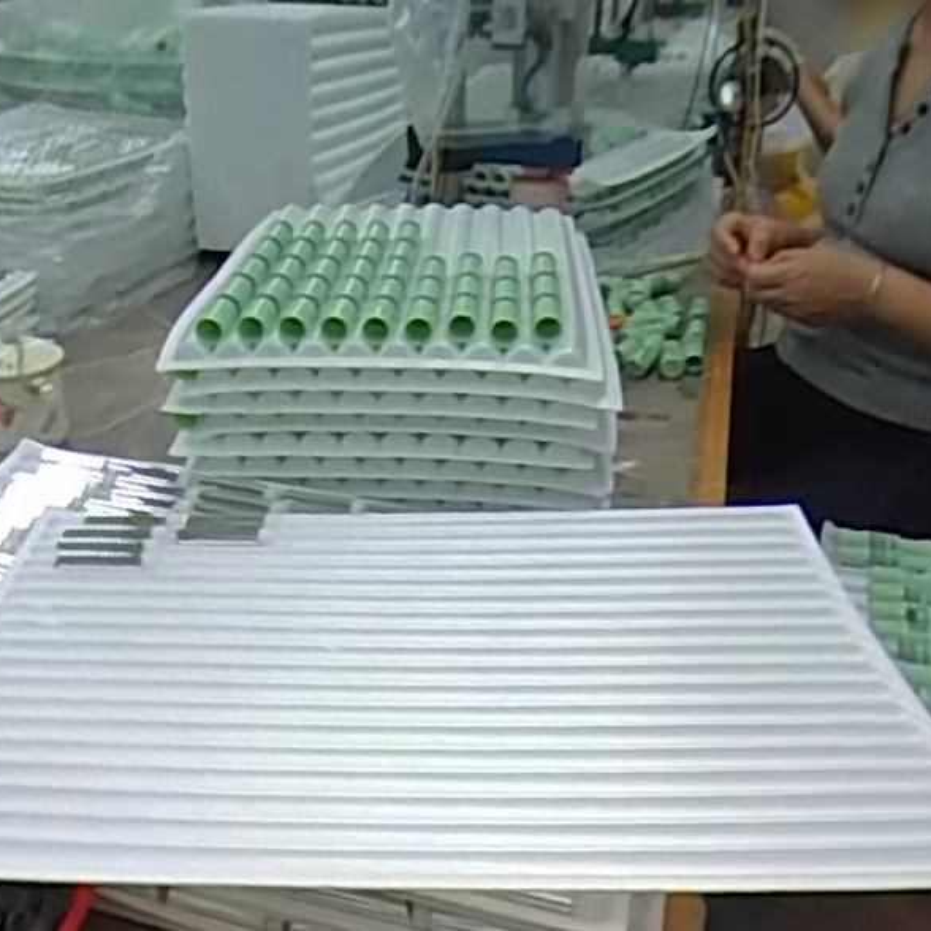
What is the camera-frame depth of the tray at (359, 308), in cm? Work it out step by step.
Opposite edges: (158, 360), (618, 389)
Actual size across the view ~ 38.7 cm
Size in the image = sqrt((618 - 158)**2 + (389 - 360)**2) = 461 px
Focal length ~ 1070 px
Distance = focal length * actual size / size in the image = 1070 * 38.7 / 461 = 89.8 cm
